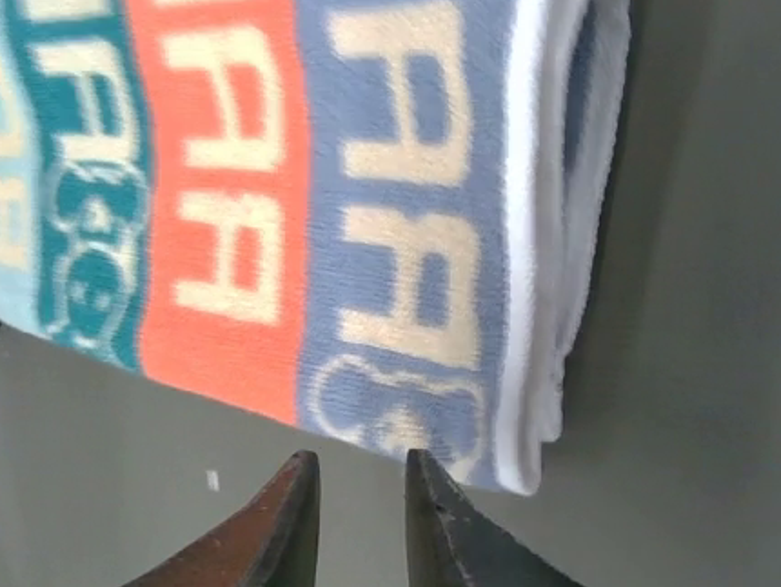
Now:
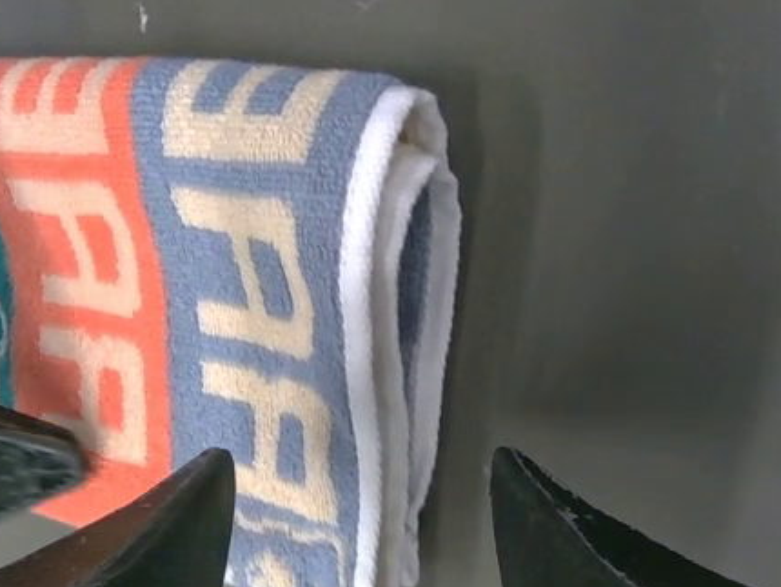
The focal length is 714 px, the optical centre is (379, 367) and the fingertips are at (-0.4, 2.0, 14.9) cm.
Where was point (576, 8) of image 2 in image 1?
out of view
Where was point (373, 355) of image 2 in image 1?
[536, 160]
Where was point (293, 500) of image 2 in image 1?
[432, 347]
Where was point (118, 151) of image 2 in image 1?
out of view
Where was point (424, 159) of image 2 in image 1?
out of view
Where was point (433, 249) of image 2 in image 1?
[596, 71]
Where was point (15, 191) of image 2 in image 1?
[166, 50]
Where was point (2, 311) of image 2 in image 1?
[145, 183]
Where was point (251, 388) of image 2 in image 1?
[395, 230]
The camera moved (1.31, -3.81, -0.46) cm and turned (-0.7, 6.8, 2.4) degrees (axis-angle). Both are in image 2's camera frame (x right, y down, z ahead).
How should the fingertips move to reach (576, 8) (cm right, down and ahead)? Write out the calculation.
Match in image 1: out of view, so can't triangulate
Depth ≈ 13.4 cm
Right of the camera = (x − centre x) × depth ÷ focal length = (576 − 379) × 13.4 ÷ 714 = 3.7 cm
Down from the camera = (y − centre y) × depth ÷ focal length = (8 − 367) × 13.4 ÷ 714 = -6.7 cm
From the fingertips = (right, down, depth) − fingertips = (3.7, -6.7, 13.4) − (-0.4, 2.0, 14.9) = (4.1, -8.7, -1.5) cm
Between the fingers? no
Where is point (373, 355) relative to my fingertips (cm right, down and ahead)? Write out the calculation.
Match in image 1: (536, 160)
Lens distortion: small
Corrected for the turn = (536, 160) rotated by (0.7, -6.8, -2.4) degrees = (441, 150)
Parallax in y = 150 − 355 = -205 px
Pixels from centre = 150 − 367 = -217 px
Depth = (focal length × move down − pixels from centre × move ahead) ÷ parallax = (714 × (-3.81) − (-217) × (-0.46)) ÷ (-205) = (-2720.34 − 99.82) ÷ (-205) = -2820.16 ÷ (-205) = 13.8 cm
Right of the camera = (x − centre x) × depth ÷ focal length = (373 − 379) × 13.8 ÷ 714 = -0.1 cm
Down from the camera = (y − centre y) × depth ÷ focal length = (355 − 367) × 13.8 ÷ 714 = -0.2 cm
From the fingertips = (right, down, depth) − fingertips = (-0.1, -0.2, 13.8) − (-0.4, 2.0, 14.9) = (0.3, -2.2, -1.1) cm
Between the fingers? no
